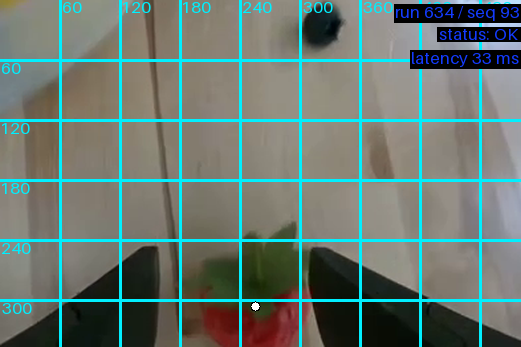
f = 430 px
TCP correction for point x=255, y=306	Right: 5 mm; down: 20 mm
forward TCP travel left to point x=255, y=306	12 mm
